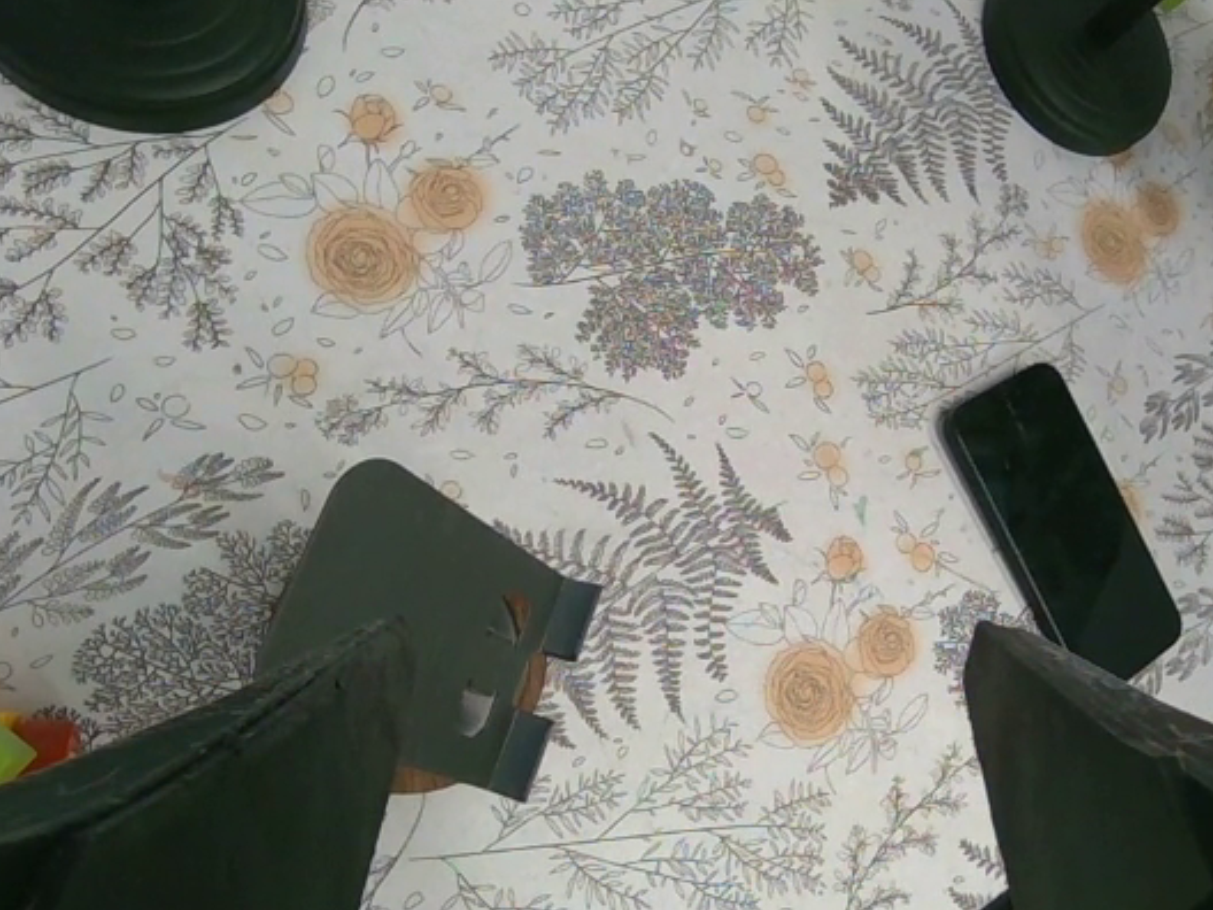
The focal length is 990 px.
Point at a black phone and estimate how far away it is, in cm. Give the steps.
Location: (1039, 481)
Edges: (991, 388), (1137, 670)
Span in pixels = √((1137 - 991)² + (670 - 388)²) = 318 px
True span ≈ 14.5 cm
Depth = focal length × true span / span in pixels = 990 × 14.5 / 318 = 45.1 cm
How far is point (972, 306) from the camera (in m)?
0.462
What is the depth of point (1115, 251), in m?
0.503
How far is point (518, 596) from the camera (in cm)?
29.0
